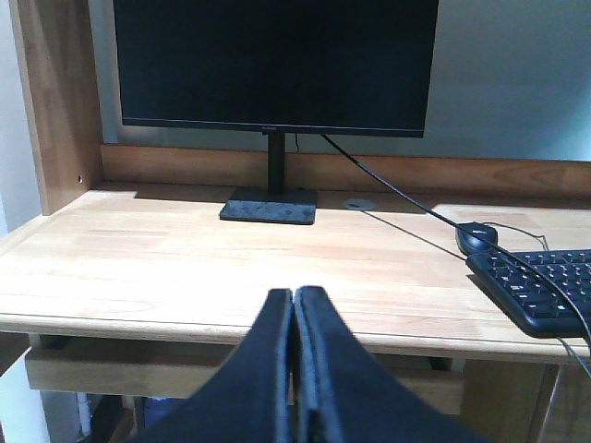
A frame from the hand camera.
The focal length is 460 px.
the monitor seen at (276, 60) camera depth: 78.1 centimeters
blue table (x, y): not found
